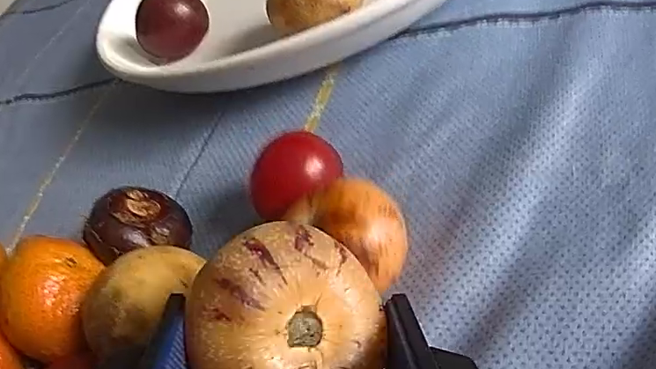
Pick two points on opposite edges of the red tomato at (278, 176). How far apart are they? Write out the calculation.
True span ~ 3.1 cm
Opposite edges: (250, 196), (328, 143)
Apparent span = sqrt((328 - 250)**2 + (196 - 143)**2) = 94 px
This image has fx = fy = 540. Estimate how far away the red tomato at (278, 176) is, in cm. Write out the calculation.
Distance from the camera = focal length * true span / apparent span = 540 * 3.1 / 94 = 17.8 cm
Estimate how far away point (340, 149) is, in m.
0.20
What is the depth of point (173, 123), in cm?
26.5
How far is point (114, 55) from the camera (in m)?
0.28
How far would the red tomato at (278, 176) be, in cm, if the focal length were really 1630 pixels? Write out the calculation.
Distance from the camera = focal length * true span / apparent span = 1630 * 3.1 / 94 = 53.8 cm
